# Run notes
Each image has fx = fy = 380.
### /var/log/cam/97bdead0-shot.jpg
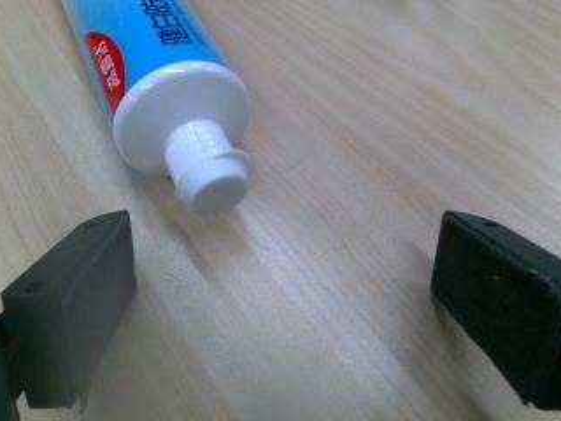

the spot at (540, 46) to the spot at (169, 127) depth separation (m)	0.063
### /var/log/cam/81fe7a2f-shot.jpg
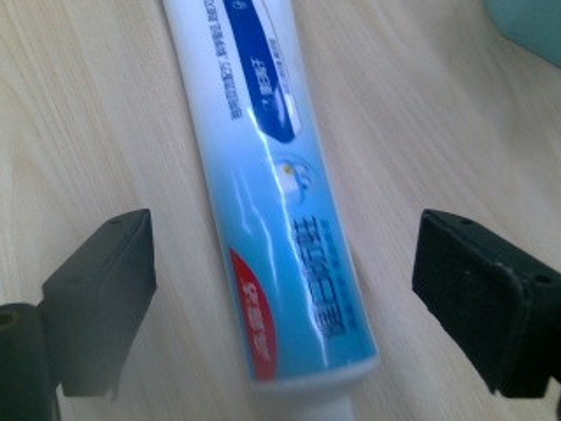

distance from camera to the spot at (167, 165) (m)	0.142
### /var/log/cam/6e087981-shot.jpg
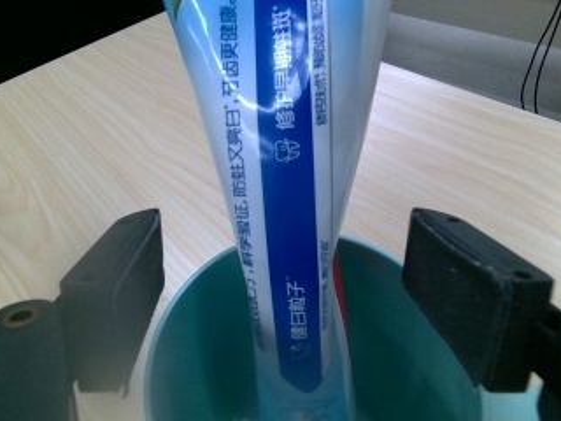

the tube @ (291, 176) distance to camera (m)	0.079
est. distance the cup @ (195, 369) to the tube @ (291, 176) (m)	0.082
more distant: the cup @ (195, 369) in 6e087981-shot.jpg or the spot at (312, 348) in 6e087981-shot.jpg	cup @ (195, 369) in 6e087981-shot.jpg
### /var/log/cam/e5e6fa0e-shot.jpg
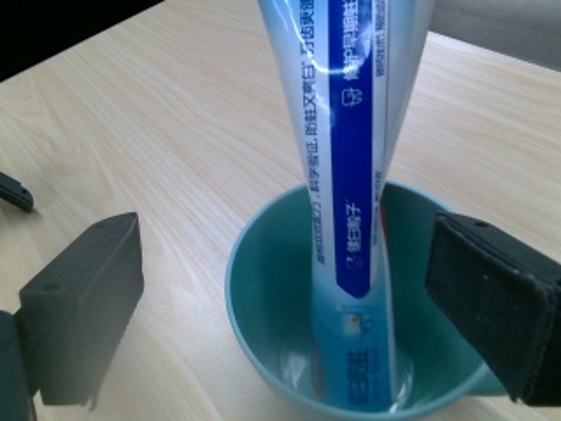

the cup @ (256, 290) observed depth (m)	0.155
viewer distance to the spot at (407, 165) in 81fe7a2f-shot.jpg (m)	0.151
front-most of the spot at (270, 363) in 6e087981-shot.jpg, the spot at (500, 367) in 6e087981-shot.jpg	spot at (500, 367) in 6e087981-shot.jpg
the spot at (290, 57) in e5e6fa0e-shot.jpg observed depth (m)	0.105
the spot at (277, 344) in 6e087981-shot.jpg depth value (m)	0.093
